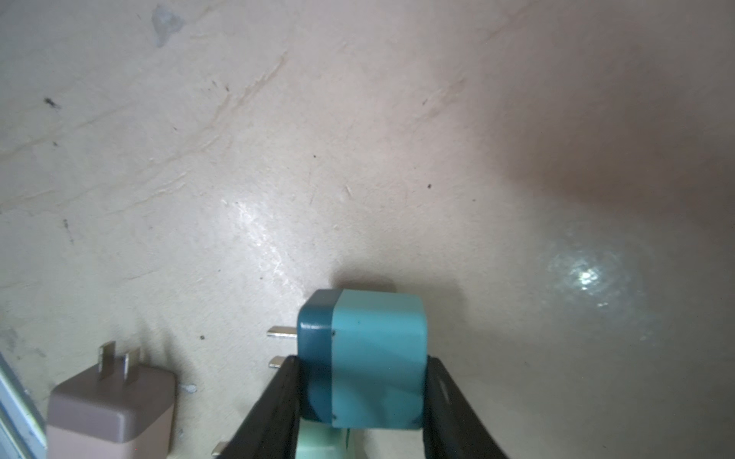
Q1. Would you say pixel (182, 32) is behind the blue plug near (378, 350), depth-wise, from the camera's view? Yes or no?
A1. Yes

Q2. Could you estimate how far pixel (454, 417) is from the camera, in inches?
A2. 2.6 in

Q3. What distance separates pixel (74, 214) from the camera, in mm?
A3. 134 mm

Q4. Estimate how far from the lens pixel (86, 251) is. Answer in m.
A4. 0.134 m

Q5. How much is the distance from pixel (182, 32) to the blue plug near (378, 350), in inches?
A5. 6.3 in

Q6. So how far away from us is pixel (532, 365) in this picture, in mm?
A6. 117 mm

